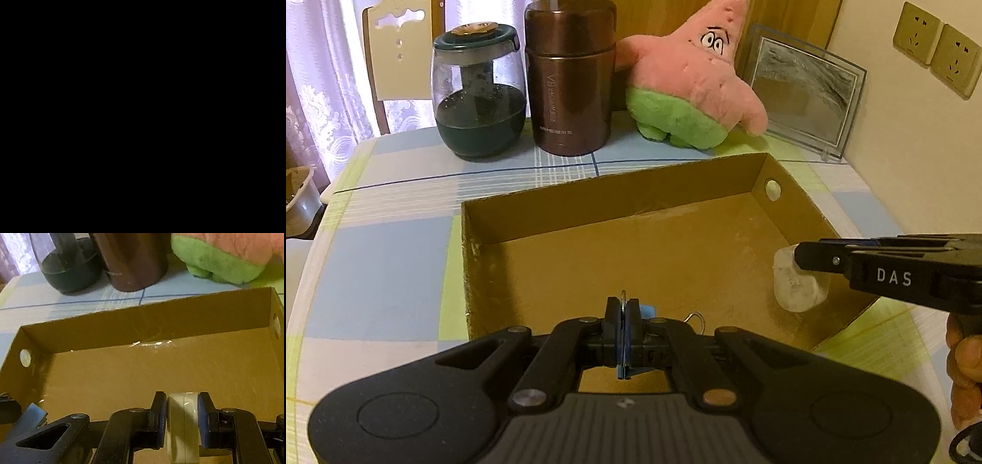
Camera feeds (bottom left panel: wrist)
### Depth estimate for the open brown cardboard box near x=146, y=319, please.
~32.0 centimetres

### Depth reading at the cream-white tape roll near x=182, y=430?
~11.6 centimetres

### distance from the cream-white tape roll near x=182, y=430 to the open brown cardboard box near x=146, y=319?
~21.6 centimetres

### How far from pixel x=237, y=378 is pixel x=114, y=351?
~16.2 centimetres

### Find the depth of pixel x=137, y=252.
~39.4 centimetres

